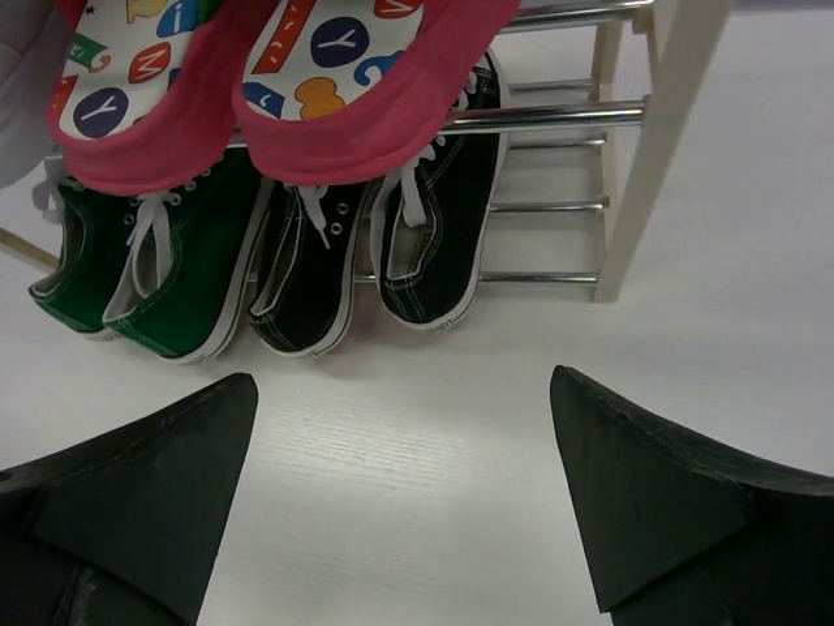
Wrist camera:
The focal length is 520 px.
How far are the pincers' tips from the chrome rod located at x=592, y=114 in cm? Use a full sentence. The gap from the gripper tips to the chrome rod located at x=592, y=114 is around 14.0 centimetres.
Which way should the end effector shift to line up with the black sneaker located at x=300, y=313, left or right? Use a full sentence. From the hand's current position, the black sneaker located at x=300, y=313 is to the left.
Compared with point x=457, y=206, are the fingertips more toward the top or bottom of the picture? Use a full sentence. The fingertips are nearer the bottom of the picture than point x=457, y=206.
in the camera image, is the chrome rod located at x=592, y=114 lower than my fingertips No.
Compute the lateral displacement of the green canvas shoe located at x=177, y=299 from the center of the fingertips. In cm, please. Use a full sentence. In the left-right direction, the green canvas shoe located at x=177, y=299 is displaced from the claw by 15.9 centimetres to the left.
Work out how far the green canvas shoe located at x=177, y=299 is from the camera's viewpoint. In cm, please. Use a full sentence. Seen from the camera, the green canvas shoe located at x=177, y=299 lies at a depth of 34.9 centimetres.
